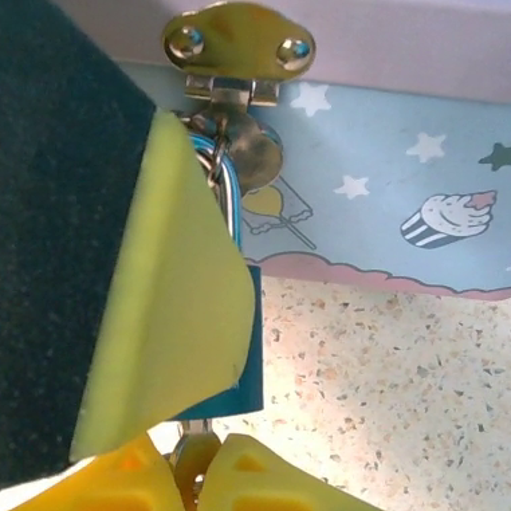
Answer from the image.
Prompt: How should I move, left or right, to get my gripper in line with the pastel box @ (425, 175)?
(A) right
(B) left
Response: A

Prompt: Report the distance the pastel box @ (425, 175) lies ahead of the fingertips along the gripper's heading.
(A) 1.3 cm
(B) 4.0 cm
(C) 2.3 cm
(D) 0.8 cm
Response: B

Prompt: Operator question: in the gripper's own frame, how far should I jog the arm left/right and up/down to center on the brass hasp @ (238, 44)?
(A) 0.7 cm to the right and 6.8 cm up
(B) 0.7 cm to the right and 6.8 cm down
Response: A

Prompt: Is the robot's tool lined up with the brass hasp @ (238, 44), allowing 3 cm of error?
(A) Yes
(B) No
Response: B

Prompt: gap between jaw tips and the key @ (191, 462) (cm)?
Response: 1.3 cm

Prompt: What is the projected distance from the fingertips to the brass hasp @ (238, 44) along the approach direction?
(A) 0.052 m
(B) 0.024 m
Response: B

